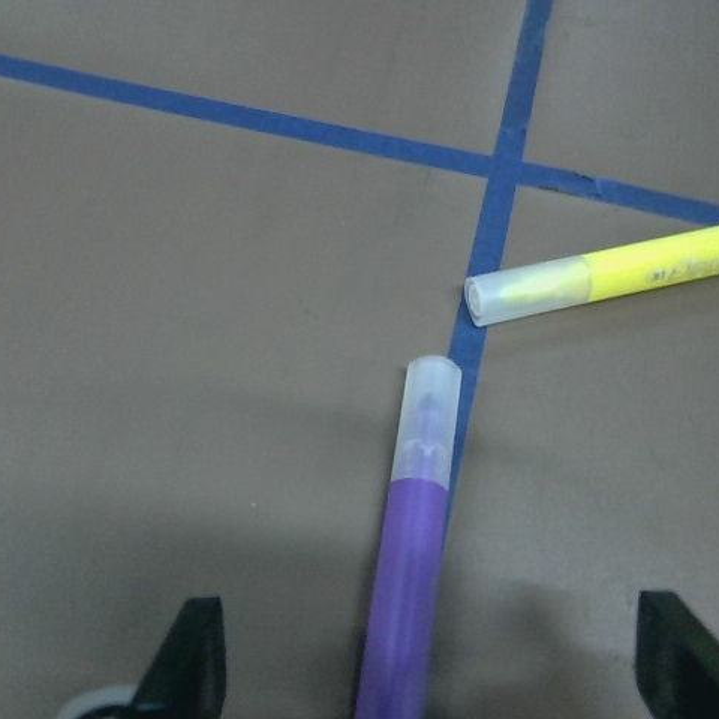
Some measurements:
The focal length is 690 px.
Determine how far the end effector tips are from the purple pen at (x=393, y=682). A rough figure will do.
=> ~2 cm.
